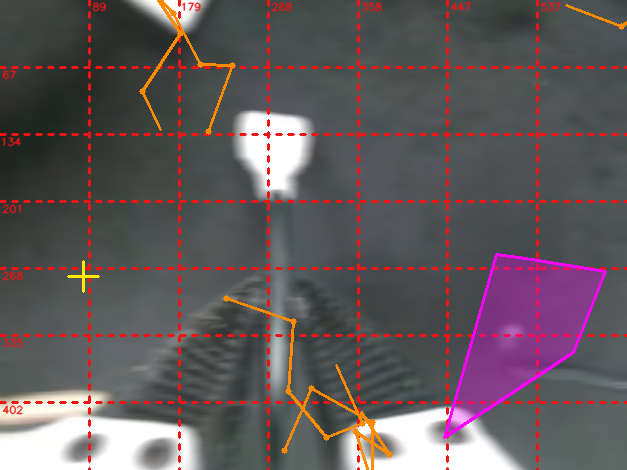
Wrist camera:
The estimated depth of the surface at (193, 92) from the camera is 16 cm.
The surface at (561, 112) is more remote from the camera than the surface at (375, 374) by 10 cm.
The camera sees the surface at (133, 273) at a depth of 17 cm.
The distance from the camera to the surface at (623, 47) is 19 cm.
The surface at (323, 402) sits 9 cm from the camera.
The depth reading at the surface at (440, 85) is 18 cm.
